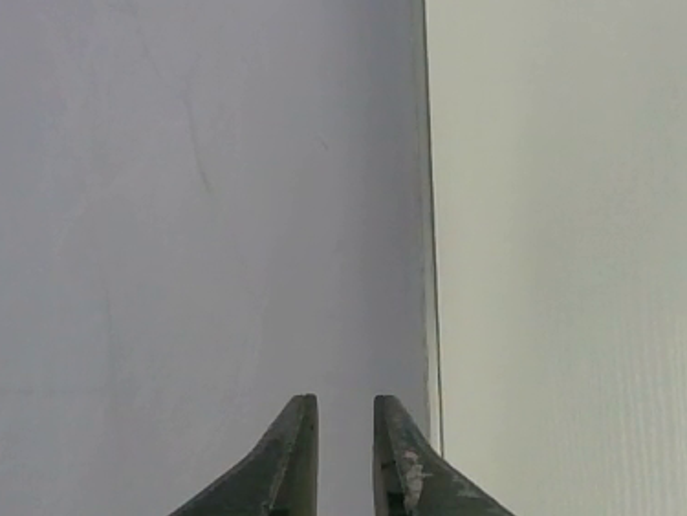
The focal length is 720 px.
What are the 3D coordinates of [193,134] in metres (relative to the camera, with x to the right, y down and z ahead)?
(-0.090, -0.073, 0.436)

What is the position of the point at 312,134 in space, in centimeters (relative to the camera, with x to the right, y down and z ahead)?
(-2.1, -8.4, 49.5)

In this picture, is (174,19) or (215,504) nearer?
(215,504)

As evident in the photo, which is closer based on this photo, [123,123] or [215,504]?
[215,504]

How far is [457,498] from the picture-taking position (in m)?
0.09

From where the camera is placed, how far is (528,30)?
0.43m

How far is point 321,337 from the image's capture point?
1.612ft

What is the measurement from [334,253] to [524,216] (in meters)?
0.14

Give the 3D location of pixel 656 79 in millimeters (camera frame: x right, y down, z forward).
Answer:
(162, -92, 373)

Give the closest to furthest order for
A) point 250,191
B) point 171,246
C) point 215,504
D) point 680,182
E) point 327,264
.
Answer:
1. point 215,504
2. point 680,182
3. point 171,246
4. point 250,191
5. point 327,264

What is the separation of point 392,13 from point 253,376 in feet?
0.96

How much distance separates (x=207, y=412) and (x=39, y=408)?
0.10 meters

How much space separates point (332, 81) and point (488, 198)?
0.14m

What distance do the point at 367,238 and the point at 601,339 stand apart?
0.19 meters

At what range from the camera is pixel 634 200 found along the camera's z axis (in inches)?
14.97

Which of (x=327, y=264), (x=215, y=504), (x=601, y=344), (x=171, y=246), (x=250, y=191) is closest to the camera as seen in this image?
(x=215, y=504)

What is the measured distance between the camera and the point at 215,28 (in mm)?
450

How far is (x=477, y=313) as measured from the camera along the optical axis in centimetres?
45.6

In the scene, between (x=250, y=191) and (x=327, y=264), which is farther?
(x=327, y=264)

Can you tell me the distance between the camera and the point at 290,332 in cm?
47.4

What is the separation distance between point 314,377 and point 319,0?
26.0 centimetres

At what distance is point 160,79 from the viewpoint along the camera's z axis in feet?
1.39

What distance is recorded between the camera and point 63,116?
38.4 centimetres
